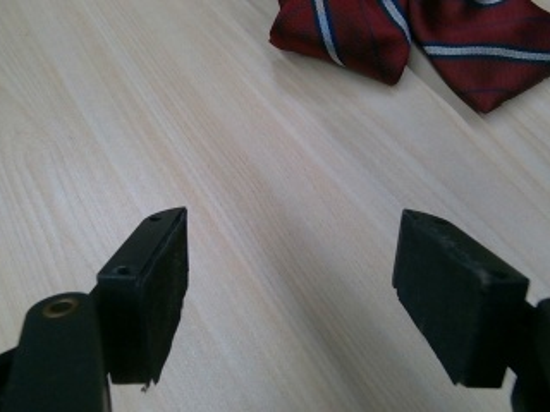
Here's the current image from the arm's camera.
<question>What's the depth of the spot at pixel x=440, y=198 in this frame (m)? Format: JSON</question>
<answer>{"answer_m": 0.166}</answer>
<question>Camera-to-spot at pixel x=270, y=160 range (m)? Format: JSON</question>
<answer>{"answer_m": 0.178}</answer>
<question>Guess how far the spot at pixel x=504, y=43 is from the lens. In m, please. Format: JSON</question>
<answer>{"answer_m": 0.168}</answer>
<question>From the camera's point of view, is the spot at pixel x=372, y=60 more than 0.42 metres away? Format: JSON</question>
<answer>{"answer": false}</answer>
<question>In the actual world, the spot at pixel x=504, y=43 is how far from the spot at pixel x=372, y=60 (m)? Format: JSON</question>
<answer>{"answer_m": 0.057}</answer>
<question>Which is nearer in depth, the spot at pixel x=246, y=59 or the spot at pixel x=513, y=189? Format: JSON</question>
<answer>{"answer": "spot at pixel x=513, y=189"}</answer>
